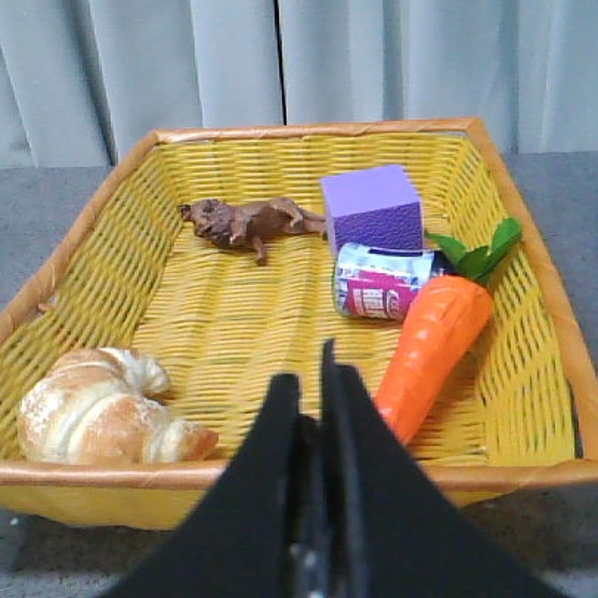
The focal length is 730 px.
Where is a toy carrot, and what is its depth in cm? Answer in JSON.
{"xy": [449, 310], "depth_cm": 37.9}
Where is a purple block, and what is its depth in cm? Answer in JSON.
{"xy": [374, 205], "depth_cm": 47.7}
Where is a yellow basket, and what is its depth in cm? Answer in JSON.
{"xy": [519, 420], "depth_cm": 33.5}
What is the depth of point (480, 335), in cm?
41.4
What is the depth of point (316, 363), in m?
0.430
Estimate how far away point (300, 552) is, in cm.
7.7
